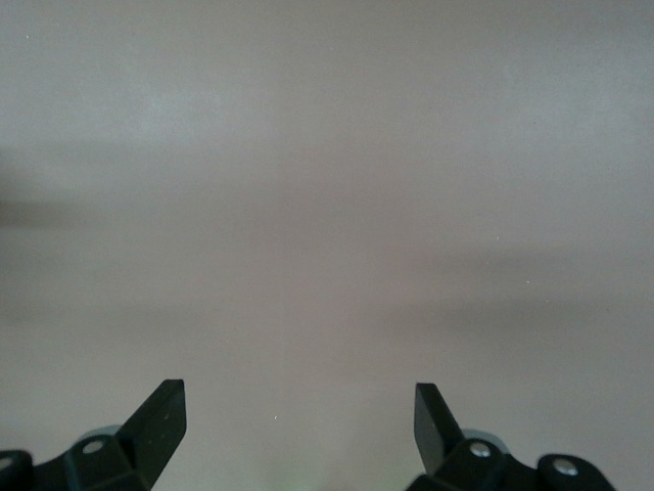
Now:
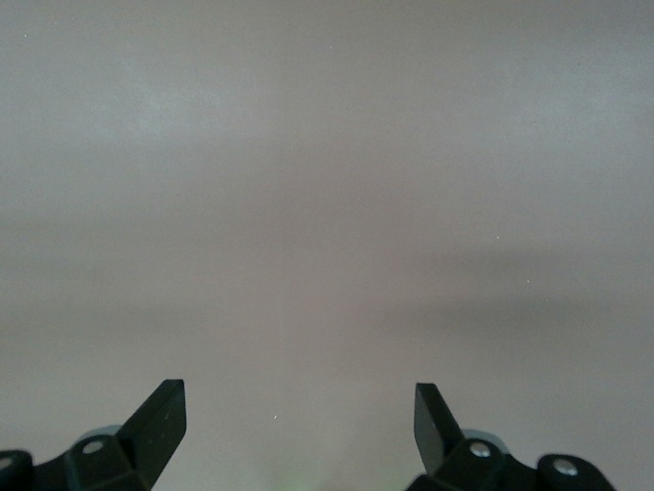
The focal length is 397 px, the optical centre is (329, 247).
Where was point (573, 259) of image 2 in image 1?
[573, 259]
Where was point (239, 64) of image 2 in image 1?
[240, 66]
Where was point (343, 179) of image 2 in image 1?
[344, 180]
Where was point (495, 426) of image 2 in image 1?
[494, 426]
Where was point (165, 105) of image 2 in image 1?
[165, 106]
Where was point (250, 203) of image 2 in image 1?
[251, 203]
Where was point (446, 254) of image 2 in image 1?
[446, 254]
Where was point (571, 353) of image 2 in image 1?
[571, 353]
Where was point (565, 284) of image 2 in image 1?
[565, 285]
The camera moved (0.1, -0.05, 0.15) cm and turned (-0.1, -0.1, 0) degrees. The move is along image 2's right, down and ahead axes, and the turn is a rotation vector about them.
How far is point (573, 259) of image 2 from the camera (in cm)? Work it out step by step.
In image 1: (573, 259)
Lens distortion: small
Corrected for the turn = (573, 259) rotated by (0.1, 0.1, 0) degrees = (574, 258)
Disparity in x = 574 - 573 = 1 px, too small to triangulate
Estimated depth ≈ 54.9 cm
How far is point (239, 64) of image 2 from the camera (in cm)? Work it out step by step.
In image 1: (240, 66)
Lens distortion: small
Corrected for the turn = (240, 66) rotated by (0.1, 0.1, 0) degrees = (241, 65)
Disparity in x = 241 - 239 = 2 px, too small to triangulate
Estimated depth ≈ 50.8 cm
